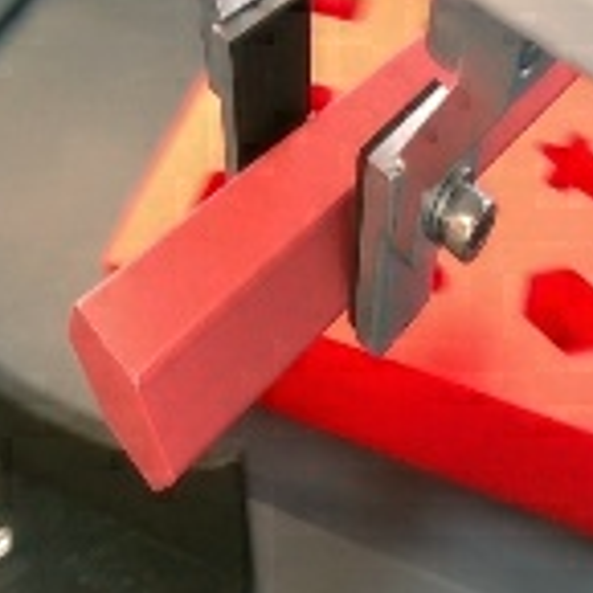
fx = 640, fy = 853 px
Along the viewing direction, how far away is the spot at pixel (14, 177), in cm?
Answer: 37.6 cm.
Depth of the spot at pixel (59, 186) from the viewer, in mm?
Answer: 372 mm.
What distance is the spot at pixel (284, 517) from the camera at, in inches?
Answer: 10.4 in.
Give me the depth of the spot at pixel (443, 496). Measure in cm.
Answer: 27.0 cm.
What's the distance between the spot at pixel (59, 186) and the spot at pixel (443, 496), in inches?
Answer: 9.9 in.
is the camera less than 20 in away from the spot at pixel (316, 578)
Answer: Yes.
